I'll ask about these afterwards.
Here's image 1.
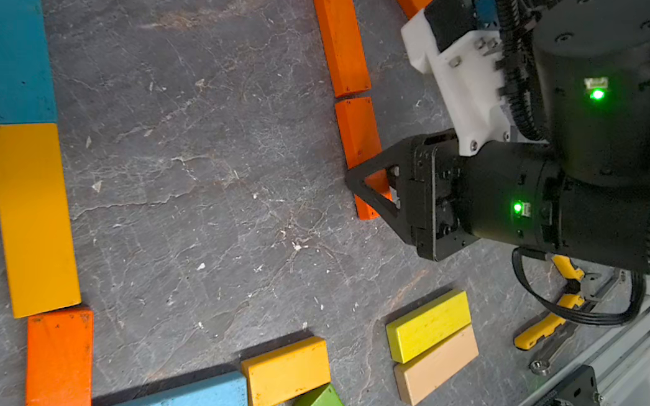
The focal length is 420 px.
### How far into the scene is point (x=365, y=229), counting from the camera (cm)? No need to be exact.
About 34 cm

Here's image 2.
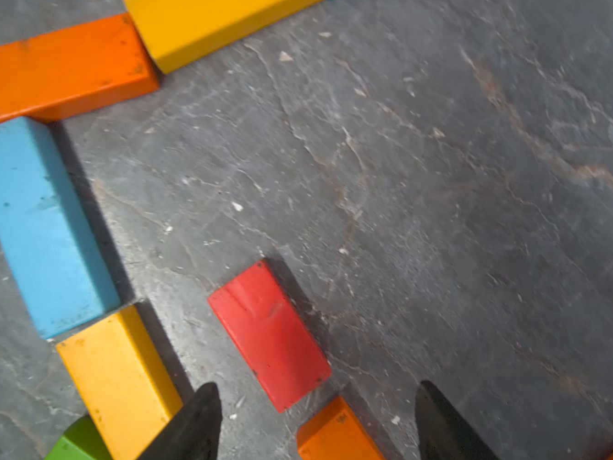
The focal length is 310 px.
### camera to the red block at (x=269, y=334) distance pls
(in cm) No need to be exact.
About 14 cm

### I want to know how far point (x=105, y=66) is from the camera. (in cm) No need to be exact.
About 14 cm

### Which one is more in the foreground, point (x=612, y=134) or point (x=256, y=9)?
Point (x=256, y=9)

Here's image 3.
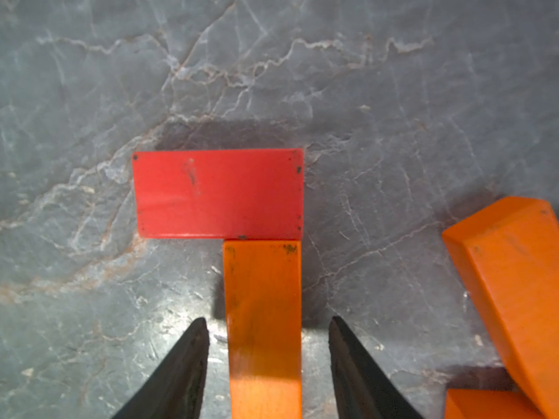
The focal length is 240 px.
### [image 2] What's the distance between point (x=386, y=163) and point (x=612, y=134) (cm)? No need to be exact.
About 14 cm

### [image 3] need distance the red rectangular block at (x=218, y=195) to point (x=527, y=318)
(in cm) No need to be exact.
About 12 cm

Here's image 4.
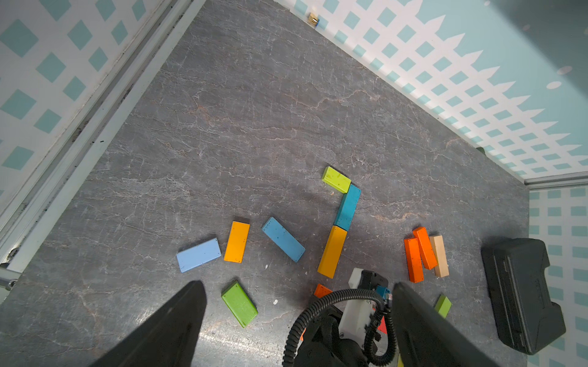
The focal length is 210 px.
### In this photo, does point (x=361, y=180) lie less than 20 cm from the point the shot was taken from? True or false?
False

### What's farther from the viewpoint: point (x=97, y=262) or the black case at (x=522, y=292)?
The black case at (x=522, y=292)

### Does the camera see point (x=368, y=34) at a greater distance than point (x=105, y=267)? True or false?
True

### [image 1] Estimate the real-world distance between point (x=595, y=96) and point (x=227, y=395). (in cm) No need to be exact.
About 24 cm

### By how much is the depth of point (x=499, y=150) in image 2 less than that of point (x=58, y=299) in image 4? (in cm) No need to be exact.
10 cm

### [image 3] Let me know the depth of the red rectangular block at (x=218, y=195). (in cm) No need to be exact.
About 8 cm

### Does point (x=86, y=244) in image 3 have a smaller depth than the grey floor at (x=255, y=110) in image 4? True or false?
True

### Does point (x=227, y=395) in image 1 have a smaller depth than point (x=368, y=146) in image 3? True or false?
False

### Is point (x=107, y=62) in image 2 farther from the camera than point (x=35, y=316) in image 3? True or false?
True

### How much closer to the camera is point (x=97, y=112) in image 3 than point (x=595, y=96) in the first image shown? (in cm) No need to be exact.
6 cm

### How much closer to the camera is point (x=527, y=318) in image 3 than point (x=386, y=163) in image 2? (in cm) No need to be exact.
8 cm

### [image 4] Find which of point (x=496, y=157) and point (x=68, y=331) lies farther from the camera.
Point (x=496, y=157)

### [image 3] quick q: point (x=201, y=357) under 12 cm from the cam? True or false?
True

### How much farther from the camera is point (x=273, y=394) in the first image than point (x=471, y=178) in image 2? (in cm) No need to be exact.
10 cm

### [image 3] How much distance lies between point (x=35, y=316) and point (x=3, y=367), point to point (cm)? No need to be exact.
About 3 cm

